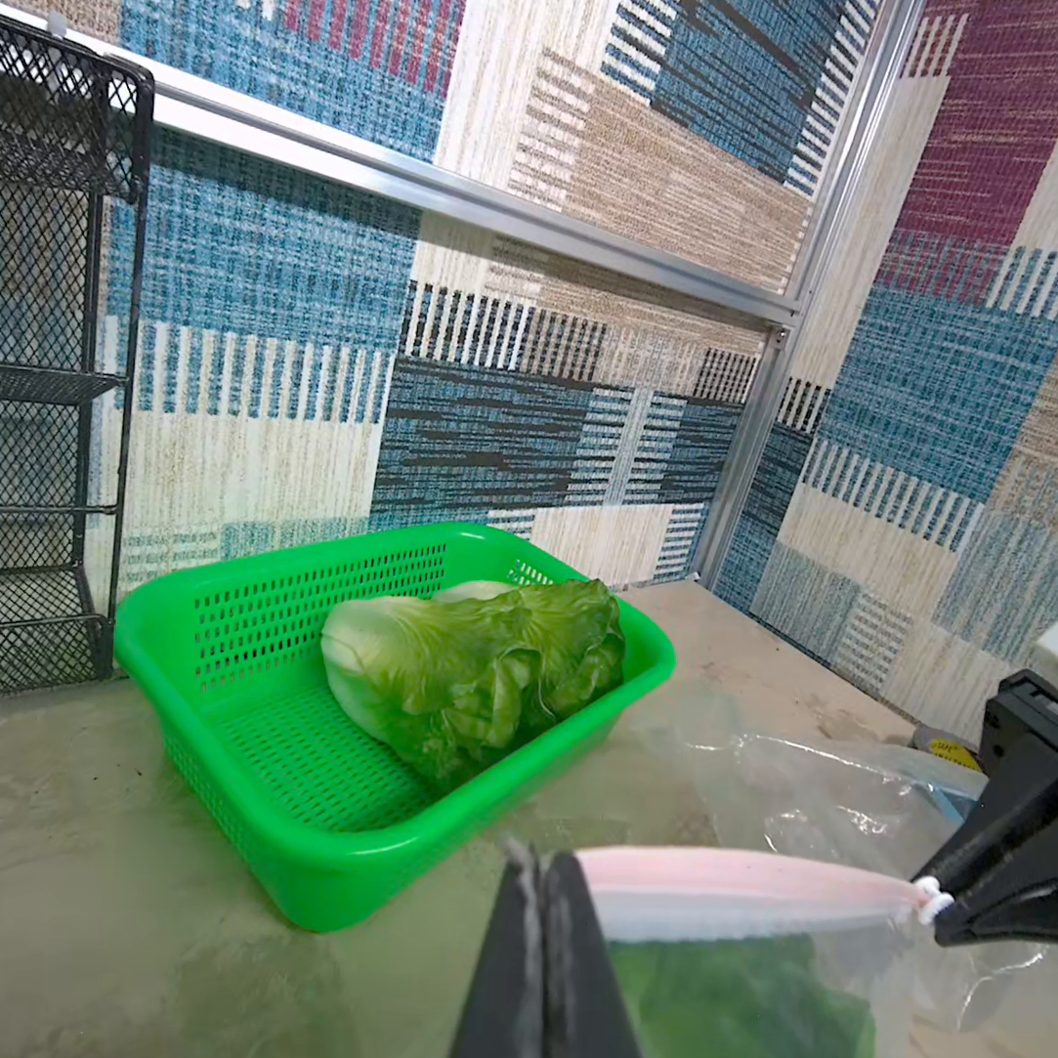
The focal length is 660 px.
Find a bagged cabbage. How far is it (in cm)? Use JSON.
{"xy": [462, 671], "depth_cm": 43.5}
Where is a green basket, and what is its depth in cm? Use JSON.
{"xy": [345, 842], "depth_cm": 29.7}
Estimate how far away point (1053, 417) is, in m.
0.679
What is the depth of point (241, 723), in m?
0.458
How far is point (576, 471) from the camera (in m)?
0.759
